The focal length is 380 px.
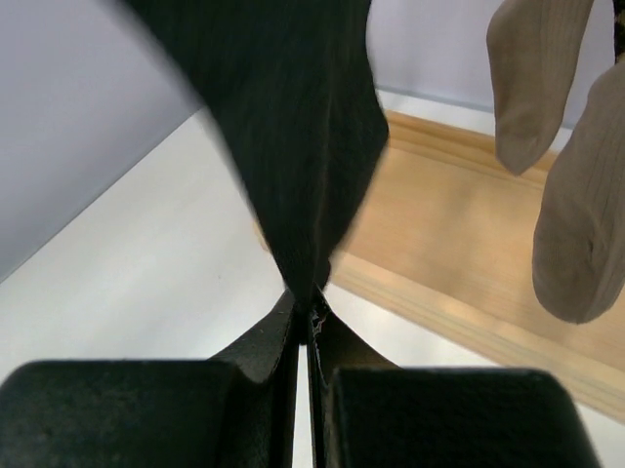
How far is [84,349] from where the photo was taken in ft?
1.370

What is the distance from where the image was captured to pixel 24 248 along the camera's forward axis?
1.841ft

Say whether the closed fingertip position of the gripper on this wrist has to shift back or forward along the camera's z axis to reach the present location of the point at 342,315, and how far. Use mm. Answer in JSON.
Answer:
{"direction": "forward", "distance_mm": 244}

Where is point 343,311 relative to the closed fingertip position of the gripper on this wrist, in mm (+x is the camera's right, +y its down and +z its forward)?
(35, 57, 247)

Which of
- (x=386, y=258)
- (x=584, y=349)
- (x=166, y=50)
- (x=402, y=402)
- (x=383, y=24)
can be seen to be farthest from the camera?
(x=383, y=24)

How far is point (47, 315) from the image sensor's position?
0.454 m

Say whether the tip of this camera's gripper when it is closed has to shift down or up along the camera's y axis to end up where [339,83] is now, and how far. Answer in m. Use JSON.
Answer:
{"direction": "up", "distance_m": 0.059}

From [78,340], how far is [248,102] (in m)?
0.449

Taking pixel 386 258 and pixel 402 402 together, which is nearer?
pixel 402 402

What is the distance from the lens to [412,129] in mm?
489

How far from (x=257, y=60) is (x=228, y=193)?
46.4 centimetres

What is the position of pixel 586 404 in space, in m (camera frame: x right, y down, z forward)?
(0.221, 0.135, 0.305)

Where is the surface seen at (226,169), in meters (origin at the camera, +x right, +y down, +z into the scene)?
(-0.128, -0.101, 0.565)

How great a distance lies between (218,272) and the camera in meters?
0.452

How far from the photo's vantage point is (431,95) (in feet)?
1.996

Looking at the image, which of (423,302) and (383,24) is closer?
(423,302)

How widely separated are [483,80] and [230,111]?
1.895 ft

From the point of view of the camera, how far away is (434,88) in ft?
1.977

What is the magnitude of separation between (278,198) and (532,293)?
363 mm

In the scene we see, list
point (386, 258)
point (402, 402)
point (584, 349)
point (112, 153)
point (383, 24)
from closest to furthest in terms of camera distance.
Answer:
point (402, 402)
point (584, 349)
point (386, 258)
point (383, 24)
point (112, 153)

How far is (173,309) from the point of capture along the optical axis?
0.430 meters

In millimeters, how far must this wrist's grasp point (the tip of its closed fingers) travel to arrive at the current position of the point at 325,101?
78

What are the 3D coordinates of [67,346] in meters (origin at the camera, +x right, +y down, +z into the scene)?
(-0.273, 0.122, 0.423)

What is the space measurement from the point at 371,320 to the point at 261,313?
0.384ft

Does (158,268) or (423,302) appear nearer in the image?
(423,302)

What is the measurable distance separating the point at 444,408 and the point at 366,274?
0.333m

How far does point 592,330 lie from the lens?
0.340m
